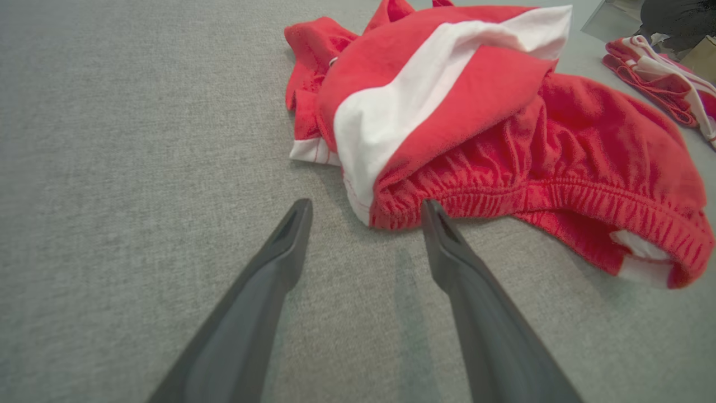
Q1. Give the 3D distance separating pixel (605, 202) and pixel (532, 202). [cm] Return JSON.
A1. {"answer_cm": 3.1}

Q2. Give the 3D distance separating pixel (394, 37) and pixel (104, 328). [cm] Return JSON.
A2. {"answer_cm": 15.9}

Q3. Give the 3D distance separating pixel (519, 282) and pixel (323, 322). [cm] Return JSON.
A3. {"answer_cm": 9.5}

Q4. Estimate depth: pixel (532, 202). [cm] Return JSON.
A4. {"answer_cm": 14.5}

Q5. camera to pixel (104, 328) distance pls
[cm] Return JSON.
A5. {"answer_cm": 8.5}

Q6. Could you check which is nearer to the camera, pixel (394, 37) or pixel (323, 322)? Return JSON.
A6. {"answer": "pixel (323, 322)"}

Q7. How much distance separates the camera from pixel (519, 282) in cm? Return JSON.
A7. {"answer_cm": 12.9}

